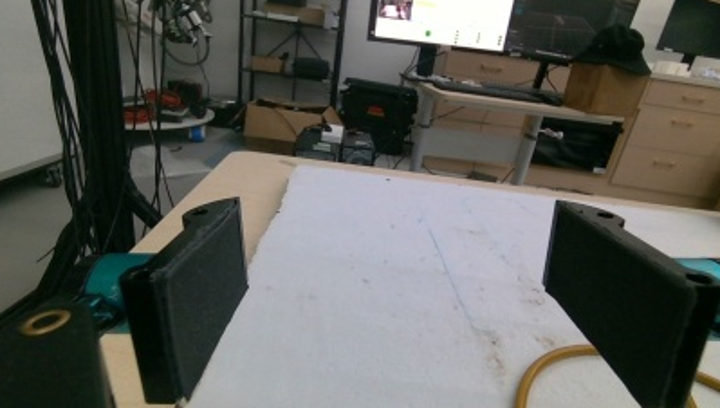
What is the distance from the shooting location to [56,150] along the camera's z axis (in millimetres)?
1979

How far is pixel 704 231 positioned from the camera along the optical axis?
463 millimetres

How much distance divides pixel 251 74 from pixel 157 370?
3424mm

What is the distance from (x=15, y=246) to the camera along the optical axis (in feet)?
4.653

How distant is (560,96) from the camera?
5.601ft

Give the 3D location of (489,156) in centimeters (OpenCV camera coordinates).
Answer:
(71.3, -26.2, 215.3)

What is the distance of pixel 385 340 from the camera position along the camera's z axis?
0.720 ft

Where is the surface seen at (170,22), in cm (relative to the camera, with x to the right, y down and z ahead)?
(-123.7, -118.4, 252.7)

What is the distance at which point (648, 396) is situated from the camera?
71 mm

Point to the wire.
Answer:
(527, 383)

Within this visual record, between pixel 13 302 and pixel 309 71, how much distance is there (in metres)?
2.465

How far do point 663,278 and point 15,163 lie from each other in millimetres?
2348

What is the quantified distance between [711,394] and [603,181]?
310.3cm

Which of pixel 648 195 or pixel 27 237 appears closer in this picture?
pixel 27 237

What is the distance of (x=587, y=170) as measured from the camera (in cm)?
288.1

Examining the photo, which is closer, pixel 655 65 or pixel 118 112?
pixel 118 112

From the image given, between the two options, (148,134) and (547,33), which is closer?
(547,33)

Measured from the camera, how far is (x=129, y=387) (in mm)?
177
